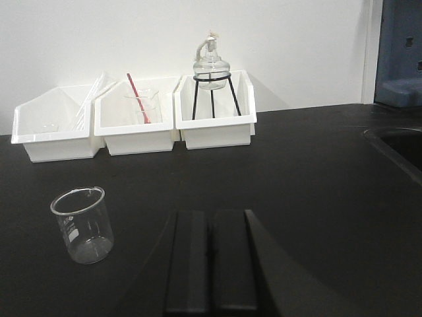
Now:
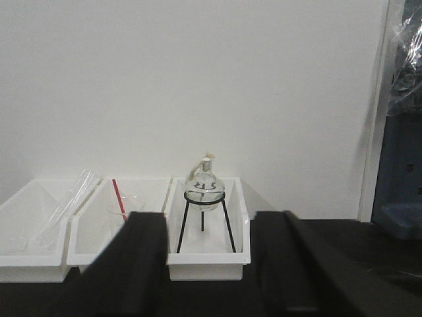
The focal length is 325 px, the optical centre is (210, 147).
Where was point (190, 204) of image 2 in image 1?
[199, 83]
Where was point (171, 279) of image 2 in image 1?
[188, 147]
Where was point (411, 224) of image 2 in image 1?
[411, 91]
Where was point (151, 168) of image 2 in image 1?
[161, 67]
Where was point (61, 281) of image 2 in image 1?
[92, 156]
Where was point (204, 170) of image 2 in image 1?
[210, 50]
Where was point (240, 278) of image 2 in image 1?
[249, 142]
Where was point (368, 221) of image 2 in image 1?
[371, 102]
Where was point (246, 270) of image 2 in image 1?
[253, 138]
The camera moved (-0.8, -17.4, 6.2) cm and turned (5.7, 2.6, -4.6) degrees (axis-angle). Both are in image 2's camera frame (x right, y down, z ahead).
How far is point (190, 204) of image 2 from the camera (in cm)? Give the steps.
Same point in image 1: (199, 83)
Lens distortion: small
Corrected for the turn = (199, 83) rotated by (-5.7, -2.6, 4.6) degrees = (188, 115)
Disparity in y = 115 - 204 = -89 px
Pixels from centre = 115 - 147 = -32 px
Depth = (focal length × move down - pixels from centre × move ahead) / disparity = (325 × (-17.4) - (-32) × 6.2) / (-89) = (-5655 - (-198.4)) / (-89) = -5456.6 / (-89) = 61.3 cm
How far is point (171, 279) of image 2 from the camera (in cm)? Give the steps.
Same point in image 1: (188, 147)
Lens distortion: small
Corrected for the turn = (188, 147) rotated by (-5.7, -2.6, 4.6) degrees = (172, 177)
Disparity in y = 177 - 279 = -102 px
Pixels from centre = 177 - 147 = 30 px
Depth = (focal length × move down - pixels from centre × move ahead) / disparity = (325 × (-17.4) - 30 × 6.2) / (-102) = (-5655 - 186) / (-102) = -5841 / (-102) = 57.3 cm
